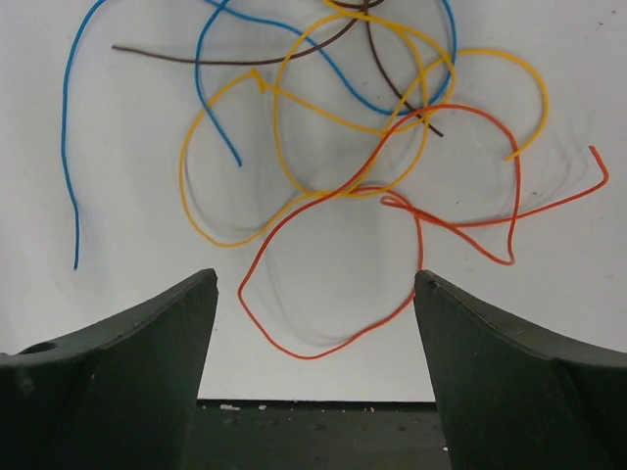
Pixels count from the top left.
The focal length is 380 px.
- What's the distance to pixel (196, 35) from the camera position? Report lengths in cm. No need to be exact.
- 21 centimetres
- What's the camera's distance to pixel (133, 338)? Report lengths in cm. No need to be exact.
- 8 centimetres
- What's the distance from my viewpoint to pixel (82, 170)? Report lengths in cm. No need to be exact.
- 24 centimetres
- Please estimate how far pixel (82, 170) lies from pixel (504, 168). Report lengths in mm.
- 253 millimetres
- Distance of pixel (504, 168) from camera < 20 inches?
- Yes
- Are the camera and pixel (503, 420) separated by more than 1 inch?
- Yes
